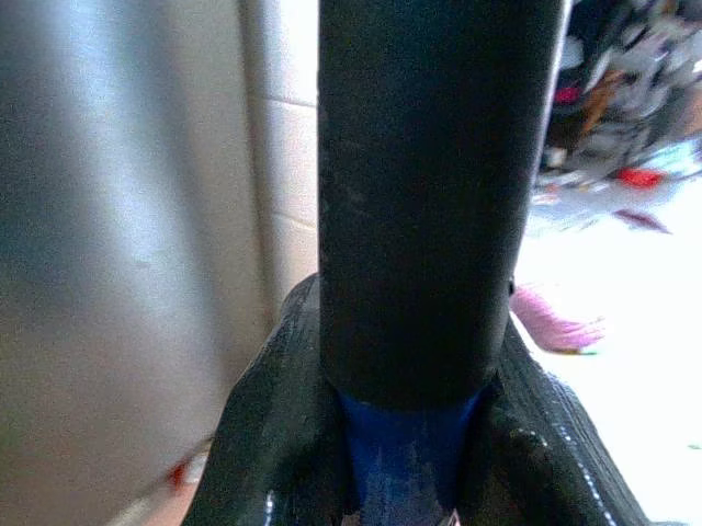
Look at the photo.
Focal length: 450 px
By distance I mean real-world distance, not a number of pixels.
The spot at (483, 392) lies at a distance from the spot at (307, 333) of about one inch.
The spot at (256, 422) sits two inches from the camera.
From where the picture was taken, the spot at (307, 333) is about three inches away.
The distance from the spot at (256, 422) to the spot at (392, 509) is one inch.
